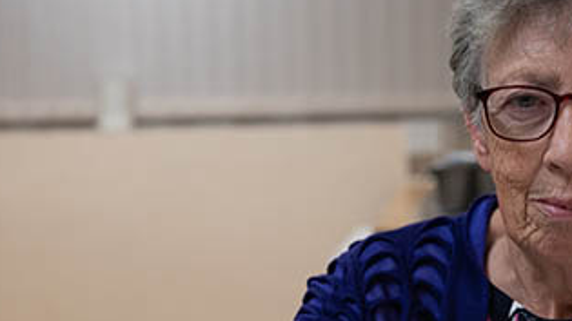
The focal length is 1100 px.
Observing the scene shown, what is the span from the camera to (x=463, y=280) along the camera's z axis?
42.6 inches

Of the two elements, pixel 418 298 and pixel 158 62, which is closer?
pixel 418 298

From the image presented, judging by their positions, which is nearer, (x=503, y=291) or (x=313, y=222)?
(x=503, y=291)

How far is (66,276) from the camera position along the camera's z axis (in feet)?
12.3

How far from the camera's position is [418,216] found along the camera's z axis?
247cm

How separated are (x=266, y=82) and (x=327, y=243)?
60 cm

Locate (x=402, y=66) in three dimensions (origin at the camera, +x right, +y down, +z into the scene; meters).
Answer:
(0.40, -0.32, 3.80)

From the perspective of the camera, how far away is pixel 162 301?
3743 millimetres

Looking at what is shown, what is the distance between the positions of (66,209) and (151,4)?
0.75 metres

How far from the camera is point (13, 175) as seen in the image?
373 cm

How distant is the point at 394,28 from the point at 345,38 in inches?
6.8

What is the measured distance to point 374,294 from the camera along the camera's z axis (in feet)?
3.51

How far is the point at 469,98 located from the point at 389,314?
223mm

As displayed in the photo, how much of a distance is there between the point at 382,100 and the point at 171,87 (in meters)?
0.72

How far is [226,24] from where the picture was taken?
151 inches

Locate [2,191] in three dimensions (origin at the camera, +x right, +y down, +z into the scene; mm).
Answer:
(-919, 105, 3733)

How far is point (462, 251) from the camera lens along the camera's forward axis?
3.64 feet

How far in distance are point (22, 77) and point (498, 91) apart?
311cm

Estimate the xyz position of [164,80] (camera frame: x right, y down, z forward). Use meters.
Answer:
(-0.41, -0.27, 3.86)

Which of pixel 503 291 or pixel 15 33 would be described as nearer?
pixel 503 291

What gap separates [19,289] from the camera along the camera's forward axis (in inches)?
147
